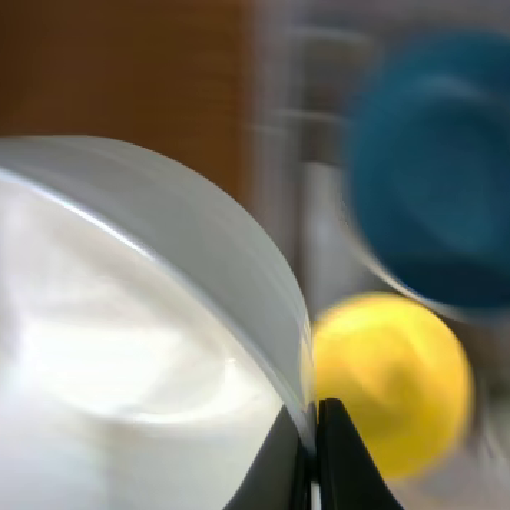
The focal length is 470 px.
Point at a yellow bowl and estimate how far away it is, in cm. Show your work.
Location: (391, 364)
Edges: (336, 306), (452, 446)
Size in the image = √((452 − 336)² + (446 − 306)²) = 182 px
Actual size ≈ 13.2 cm
Distance = focal length × actual size / size in the image = 470 × 13.2 / 182 = 34.1 cm
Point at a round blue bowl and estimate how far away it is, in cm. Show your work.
Location: (480, 164)
Edges: (479, 33), (479, 311)
Size in the image = 311 − 33 = 278 px
Actual size ≈ 19.7 cm
Distance = focal length × actual size / size in the image = 470 × 19.7 / 278 = 33.3 cm
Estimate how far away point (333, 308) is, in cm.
37.1
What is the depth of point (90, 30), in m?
0.369
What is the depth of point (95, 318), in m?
0.136
